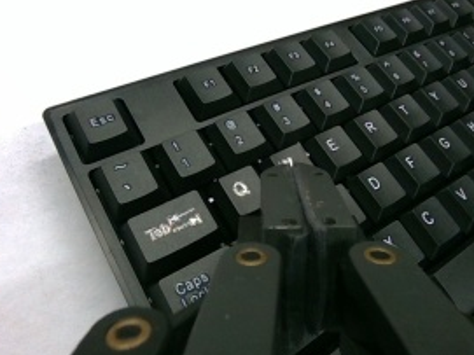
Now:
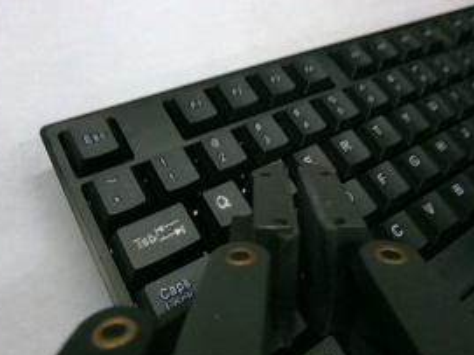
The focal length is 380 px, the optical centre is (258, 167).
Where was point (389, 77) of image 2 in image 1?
[415, 53]
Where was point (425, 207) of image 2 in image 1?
[458, 192]
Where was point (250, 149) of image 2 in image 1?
[269, 131]
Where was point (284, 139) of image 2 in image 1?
[304, 120]
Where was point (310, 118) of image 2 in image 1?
[332, 97]
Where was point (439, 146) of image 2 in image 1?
[471, 126]
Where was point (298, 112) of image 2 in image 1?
[318, 91]
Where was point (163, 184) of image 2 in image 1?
[176, 170]
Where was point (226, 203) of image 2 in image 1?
[244, 190]
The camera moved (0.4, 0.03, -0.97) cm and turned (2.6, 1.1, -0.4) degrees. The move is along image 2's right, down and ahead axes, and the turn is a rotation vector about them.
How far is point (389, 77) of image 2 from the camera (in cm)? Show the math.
In image 1: (415, 53)
Lens distortion: small
Without the rotation = (415, 53) rotated by (-2.6, -1.1, 0.4) degrees = (405, 73)
Parallax in x = 405 - 389 = 16 px
Pixels from centre = 405 - 258 = 147 px
Depth = (focal length * move right - pixels from centre * move ahead) / parallax = (380 * 0.4 - 147 * (-0.97)) / 16 = (152 - (-142.59)) / 16 = 294.59 / 16 = 18.4 cm
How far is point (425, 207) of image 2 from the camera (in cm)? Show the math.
In image 1: (458, 192)
Lens distortion: small
Without the rotation = (458, 192) rotated by (-2.6, -1.1, 0.4) degrees = (449, 210)
Parallax in x = 449 - 425 = 24 px
Pixels from centre = 449 - 258 = 191 px
Depth = (focal length * move right - pixels from centre * move ahead) / parallax = (380 * 0.4 - 191 * (-0.97)) / 24 = (152 - (-185.27)) / 24 = 337.27 / 24 = 14.1 cm
